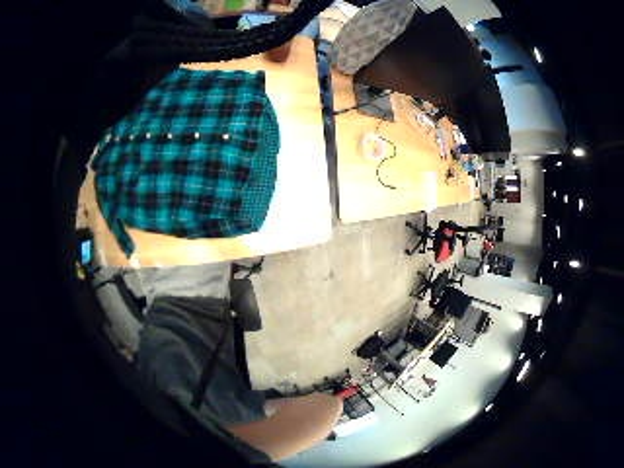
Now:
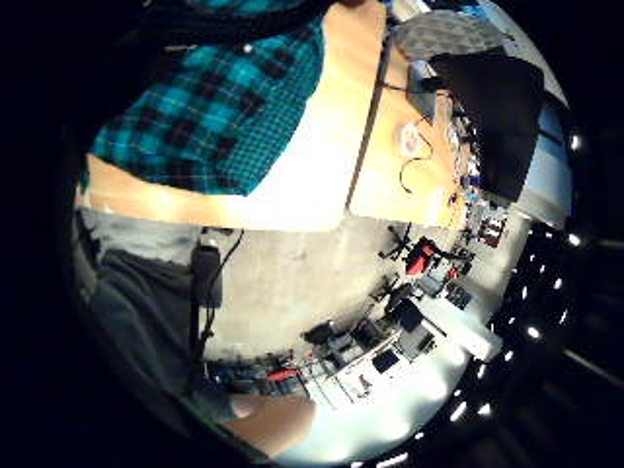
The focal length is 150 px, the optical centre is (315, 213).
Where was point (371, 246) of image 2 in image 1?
[394, 247]
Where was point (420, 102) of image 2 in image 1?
[373, 109]
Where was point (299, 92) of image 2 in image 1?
[269, 154]
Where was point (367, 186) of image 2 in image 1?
[350, 197]
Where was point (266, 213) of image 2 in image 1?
[274, 240]
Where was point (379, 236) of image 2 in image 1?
[399, 235]
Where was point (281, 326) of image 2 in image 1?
[331, 348]
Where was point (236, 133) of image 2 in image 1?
[240, 195]
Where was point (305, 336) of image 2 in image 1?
[357, 352]
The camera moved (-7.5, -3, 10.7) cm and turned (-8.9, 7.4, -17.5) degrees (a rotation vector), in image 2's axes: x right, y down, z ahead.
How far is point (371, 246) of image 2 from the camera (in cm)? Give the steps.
Same point in image 1: (394, 247)
Lens distortion: too large to triangulate
Estimated depth ≈ 199.4 cm
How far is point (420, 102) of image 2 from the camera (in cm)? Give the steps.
Same point in image 1: (373, 109)
Lens distortion: too large to triangulate
Estimated depth ≈ 41.6 cm
